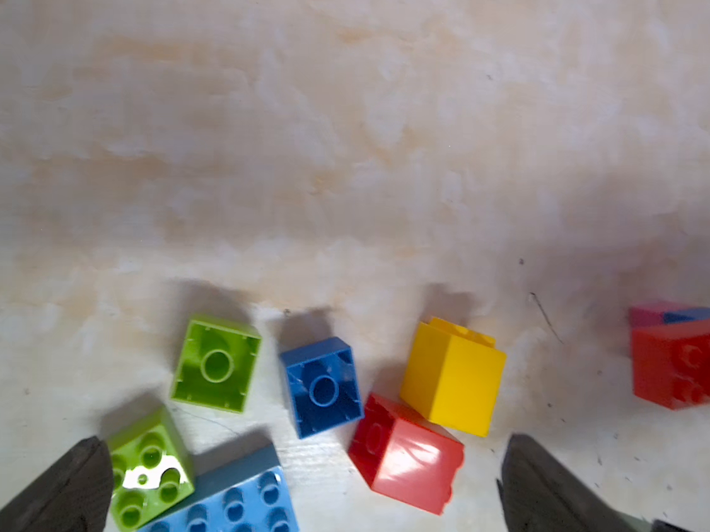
Question: Trimming one side off the image so that the green brick at (221, 346) is cut out, which side goes, the right or left?
Answer: left

Question: To slide the yellow brick at (456, 365) toward the blue brick at (233, 520), which way should I push it, left or right, from the camera's view?
Answer: left

Question: As a shutter curtain closes across the frame starting from the right, which is hidden last, the yellow brick at (456, 365) or the blue brick at (233, 520)?
Answer: the blue brick

Question: To centre the green brick at (221, 346) in a zoomed-in view, which direction should the view window pan, right or left?
Answer: left

